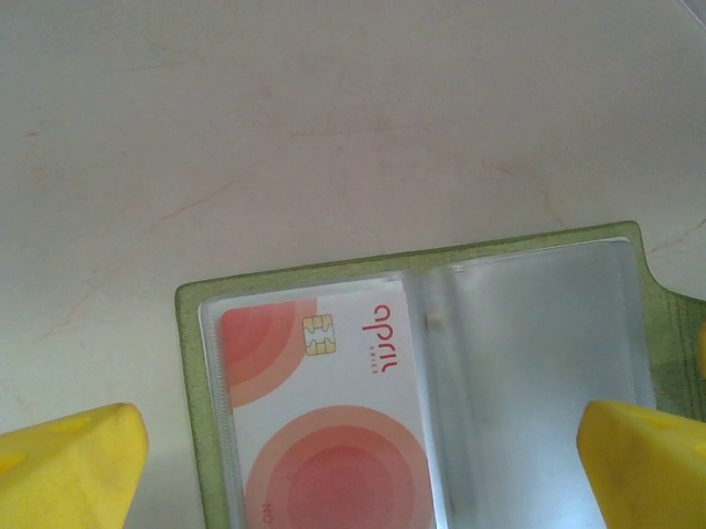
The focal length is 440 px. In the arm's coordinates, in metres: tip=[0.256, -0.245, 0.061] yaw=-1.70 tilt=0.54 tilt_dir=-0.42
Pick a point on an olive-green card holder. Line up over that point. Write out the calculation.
Olive-green card holder: at (195, 365)
Where the gripper would land: (340, 390)
Error right in the picture ≈ -0.043 m
Error up in the picture ≈ 0.007 m
Picture right, in the arm's axes = (cos(yaw), sin(yaw)) = (cos(-1.70), sin(-1.70)) = (-0.129, -0.992)
Picture up, in the arm's axes = (-sin(yaw), cos(yaw)) = (0.992, -0.129)
Move = error right × picture right + error up × picture up = -0.043 × (-0.129, -0.992) + 0.007 × (0.992, -0.129) = (0.012, 0.042) m
New position = tip + move = (0.256, -0.245) + (0.012, 0.042) = (0.268, -0.203) m
Length of the move = √(0.012² + 0.042²) = 0.044 m
Already lined up (within 0.02 m)? 0.044 ≥ 0.02, so no
